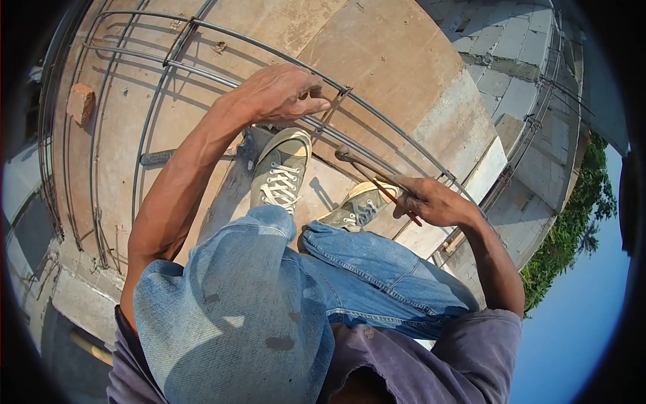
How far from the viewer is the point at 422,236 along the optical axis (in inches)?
27.59

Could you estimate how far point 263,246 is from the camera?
0.155m

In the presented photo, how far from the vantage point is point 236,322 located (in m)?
0.080

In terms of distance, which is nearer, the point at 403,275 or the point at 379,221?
the point at 403,275

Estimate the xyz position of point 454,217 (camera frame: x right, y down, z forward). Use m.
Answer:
(0.190, 0.019, 0.250)

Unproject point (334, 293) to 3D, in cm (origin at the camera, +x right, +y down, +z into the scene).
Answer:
(2.5, 16.3, 35.4)

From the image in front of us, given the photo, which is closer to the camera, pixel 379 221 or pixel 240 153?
pixel 240 153

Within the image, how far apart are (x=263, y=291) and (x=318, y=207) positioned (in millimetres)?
424

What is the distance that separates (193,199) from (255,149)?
21.0 centimetres

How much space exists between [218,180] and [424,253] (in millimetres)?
782

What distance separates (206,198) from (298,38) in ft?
1.320

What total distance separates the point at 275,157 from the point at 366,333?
335 mm

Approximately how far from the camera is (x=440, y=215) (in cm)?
26.0

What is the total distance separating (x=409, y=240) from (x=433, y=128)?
409 mm

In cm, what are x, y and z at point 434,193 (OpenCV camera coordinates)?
(16.3, -1.5, 26.4)

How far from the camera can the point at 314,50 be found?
12.14 inches

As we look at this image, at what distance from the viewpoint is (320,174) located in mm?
472

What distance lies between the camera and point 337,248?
438 mm

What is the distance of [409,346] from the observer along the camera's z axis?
0.657ft

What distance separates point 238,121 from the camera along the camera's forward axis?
20.3 centimetres
